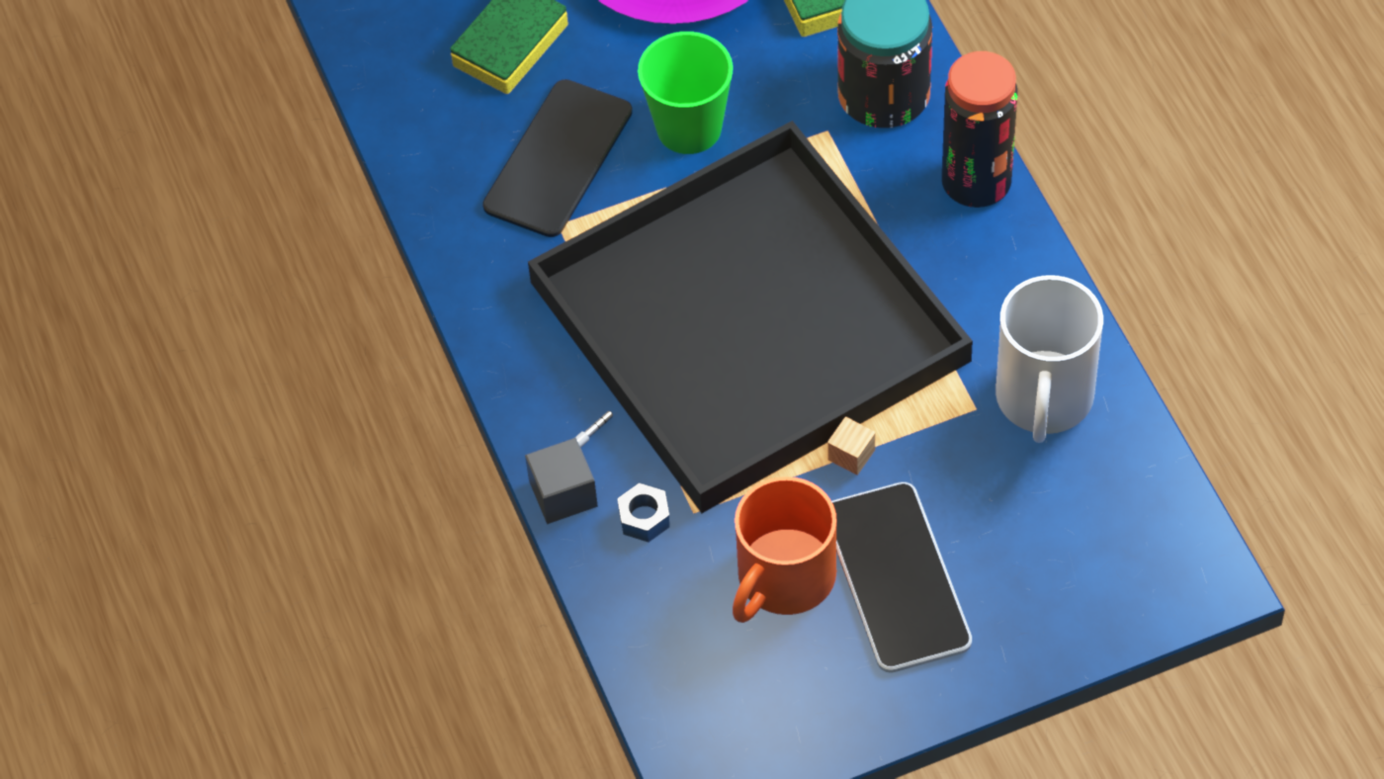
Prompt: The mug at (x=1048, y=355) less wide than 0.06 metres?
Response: no

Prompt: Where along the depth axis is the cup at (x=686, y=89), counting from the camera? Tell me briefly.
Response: Maybe 2.99 metres.

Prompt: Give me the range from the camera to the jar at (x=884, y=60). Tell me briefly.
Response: 2.90 metres.

